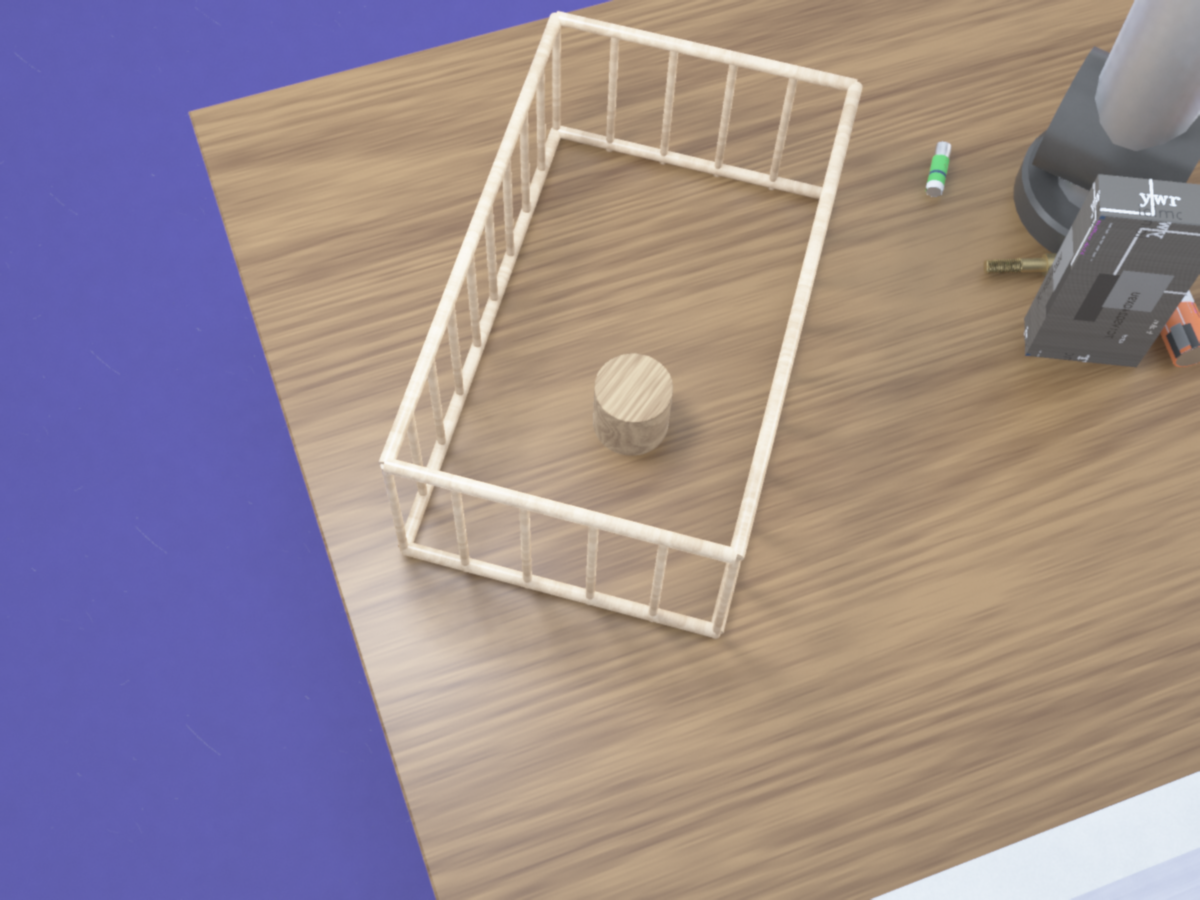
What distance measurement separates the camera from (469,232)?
1089 millimetres

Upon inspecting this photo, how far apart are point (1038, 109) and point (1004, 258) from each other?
167mm

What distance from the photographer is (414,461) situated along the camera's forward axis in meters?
1.093

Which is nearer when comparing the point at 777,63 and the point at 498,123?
the point at 777,63

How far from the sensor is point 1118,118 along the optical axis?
3.786 ft

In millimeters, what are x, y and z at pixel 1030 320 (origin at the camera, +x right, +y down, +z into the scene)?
(347, -104, 1222)

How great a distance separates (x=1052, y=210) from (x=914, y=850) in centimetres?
54.1

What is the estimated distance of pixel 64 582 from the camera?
6.105 feet

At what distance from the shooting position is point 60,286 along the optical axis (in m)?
2.056

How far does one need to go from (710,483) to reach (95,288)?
3.937 feet

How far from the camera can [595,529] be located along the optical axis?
0.999 m

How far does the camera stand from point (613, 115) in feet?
4.165

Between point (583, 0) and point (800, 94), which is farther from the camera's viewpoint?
point (583, 0)

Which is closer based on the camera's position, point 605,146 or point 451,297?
point 451,297

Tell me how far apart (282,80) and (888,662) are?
1.486m

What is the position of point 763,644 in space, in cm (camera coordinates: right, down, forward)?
(12.0, 14.2, 111.0)

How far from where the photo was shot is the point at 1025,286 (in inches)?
49.56
